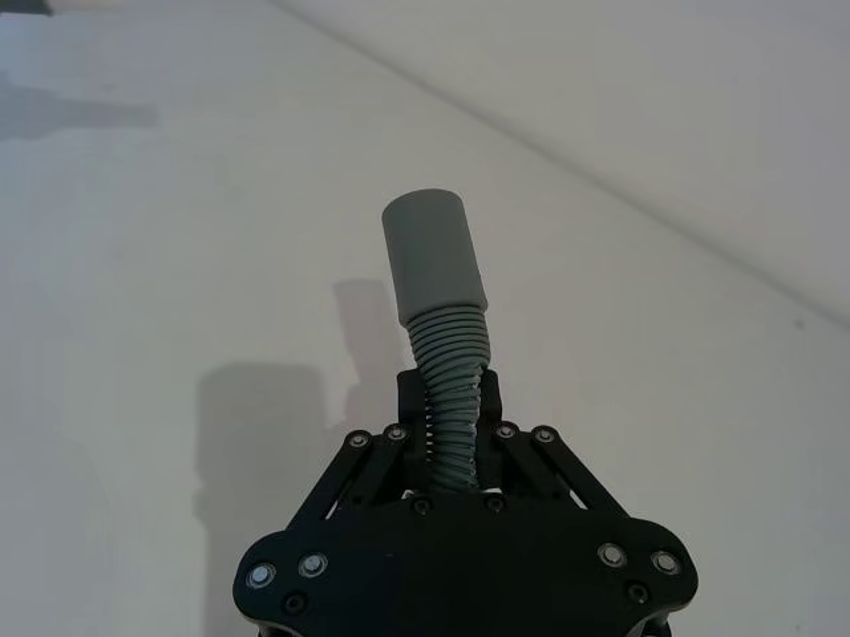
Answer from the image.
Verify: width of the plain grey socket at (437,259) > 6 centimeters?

no

